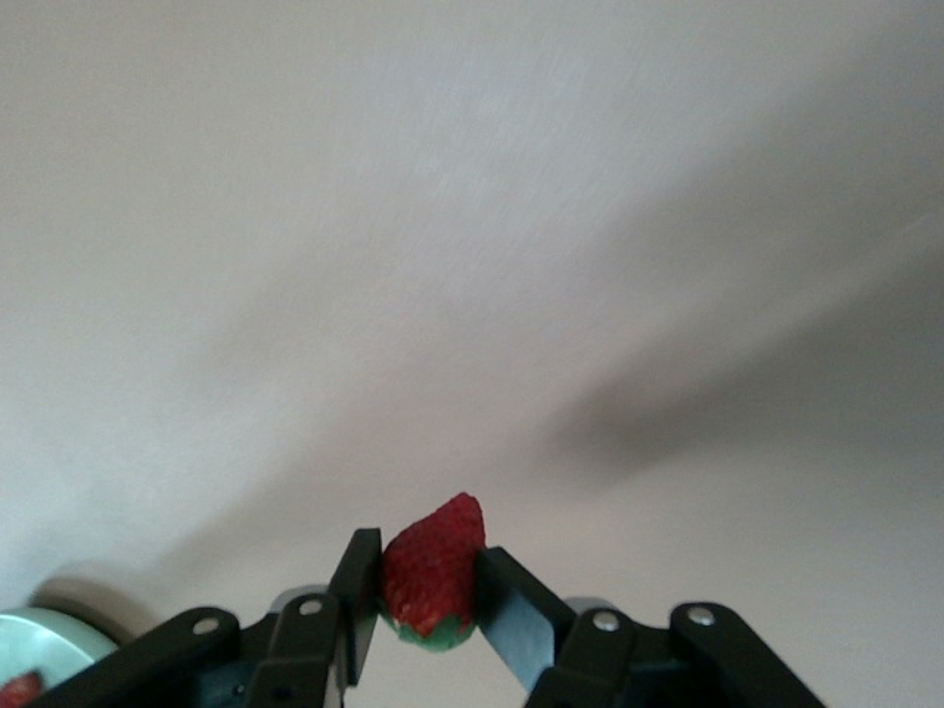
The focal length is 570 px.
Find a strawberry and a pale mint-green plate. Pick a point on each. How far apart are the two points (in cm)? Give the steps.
Strawberry: pixel (428, 583), depth ≈ 13.7 cm
Pale mint-green plate: pixel (44, 640), depth ≈ 40.2 cm
Offset across the image ≈ 32.9 cm
Depth offset = 40.2 - 13.7 = 26.5 cm
Straight-line distance = √(offset across the image² + depth offset²) = √(32.9² + 26.5²) = 42.2 cm
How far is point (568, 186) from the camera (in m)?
0.205
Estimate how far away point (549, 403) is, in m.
0.234
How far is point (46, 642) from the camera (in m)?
0.403
